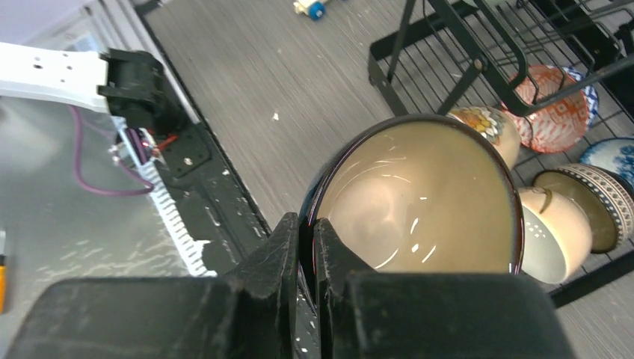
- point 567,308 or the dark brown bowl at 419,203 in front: The dark brown bowl at 419,203
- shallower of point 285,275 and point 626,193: Point 285,275
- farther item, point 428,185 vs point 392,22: Point 392,22
